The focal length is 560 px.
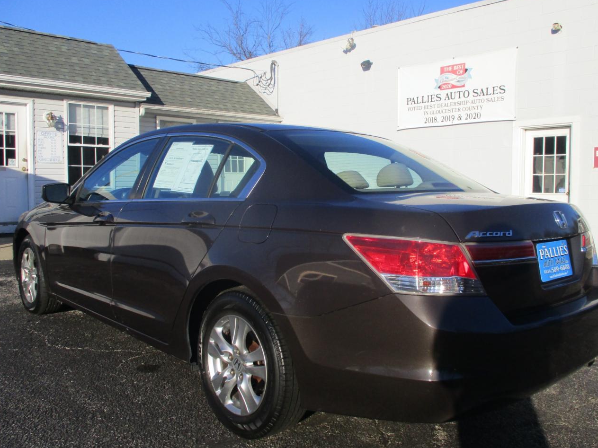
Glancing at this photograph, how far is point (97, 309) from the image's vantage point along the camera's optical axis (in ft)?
12.9

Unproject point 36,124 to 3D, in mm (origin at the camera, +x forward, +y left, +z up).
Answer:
(11039, 5172, 1969)

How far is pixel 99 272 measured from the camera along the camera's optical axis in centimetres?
386

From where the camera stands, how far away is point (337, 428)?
2.89 metres

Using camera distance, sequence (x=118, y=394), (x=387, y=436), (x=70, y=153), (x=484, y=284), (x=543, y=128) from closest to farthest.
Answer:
(x=484, y=284)
(x=387, y=436)
(x=118, y=394)
(x=543, y=128)
(x=70, y=153)

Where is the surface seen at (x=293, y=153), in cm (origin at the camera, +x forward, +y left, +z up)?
(287, 3, 37)

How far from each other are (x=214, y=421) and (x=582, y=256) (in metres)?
2.07

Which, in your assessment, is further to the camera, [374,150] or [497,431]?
[374,150]

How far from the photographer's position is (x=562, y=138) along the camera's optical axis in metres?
9.52

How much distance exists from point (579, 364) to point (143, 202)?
8.56 feet

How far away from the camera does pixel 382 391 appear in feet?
7.32

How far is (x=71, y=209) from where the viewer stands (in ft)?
14.3

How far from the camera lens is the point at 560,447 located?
8.86 feet

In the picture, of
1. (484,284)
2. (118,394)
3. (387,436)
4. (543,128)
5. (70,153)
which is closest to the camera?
(484,284)

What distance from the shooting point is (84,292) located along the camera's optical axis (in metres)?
4.07

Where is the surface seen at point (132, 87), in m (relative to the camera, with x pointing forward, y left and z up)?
(12.11, 3.61, 2.96)

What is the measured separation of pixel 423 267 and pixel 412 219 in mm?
199

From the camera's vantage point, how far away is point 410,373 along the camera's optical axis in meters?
2.15

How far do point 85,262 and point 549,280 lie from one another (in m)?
3.08

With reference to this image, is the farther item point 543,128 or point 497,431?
point 543,128

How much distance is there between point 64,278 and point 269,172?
2.34 meters

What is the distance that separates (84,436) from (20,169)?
9599mm
